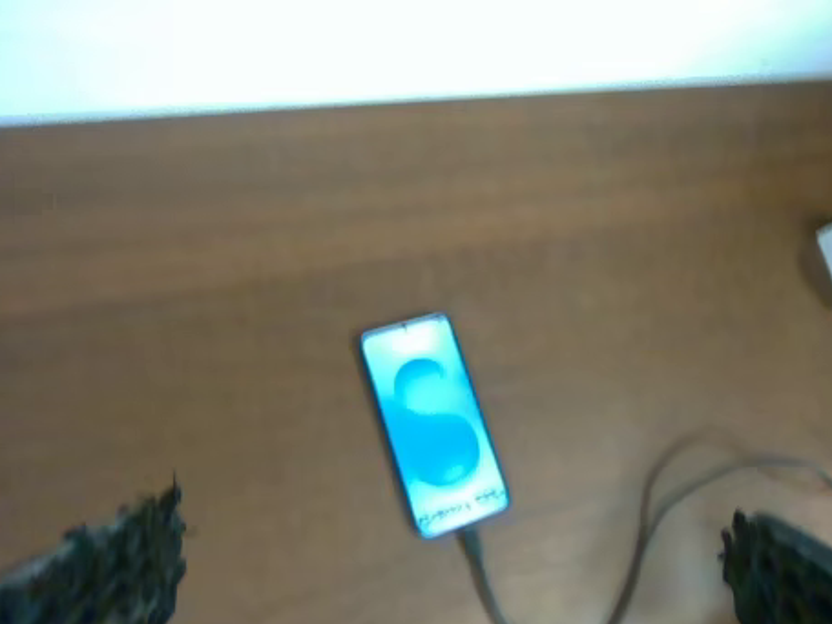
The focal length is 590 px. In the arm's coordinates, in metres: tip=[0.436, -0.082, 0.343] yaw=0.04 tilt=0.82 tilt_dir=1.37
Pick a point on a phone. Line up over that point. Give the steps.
Phone: pixel (431, 413)
Where the gripper would land: (340, 534)
Offset right in the image: about 0.062 m
Offset up in the image: about 0.089 m
Image right, in the arm's axes = (cos(yaw), sin(yaw)) = (cos(0.04), sin(0.04)) = (0.999, 0.040)
Image up, in the arm's axes = (-sin(yaw), cos(yaw)) = (-0.040, 0.999)
Move = offset right * image right + offset up * image up = 0.062 * (0.999, 0.040) + 0.089 * (-0.040, 0.999) = (0.058, 0.091) m
Target = tip + move = (0.436, -0.082) + (0.058, 0.091) = (0.494, 0.009) m
Length of the move = sqrt(0.058^2 + 0.091^2) = 0.108 m
Lined up already (within 0.02 m)? 0.108 >= 0.02, so no
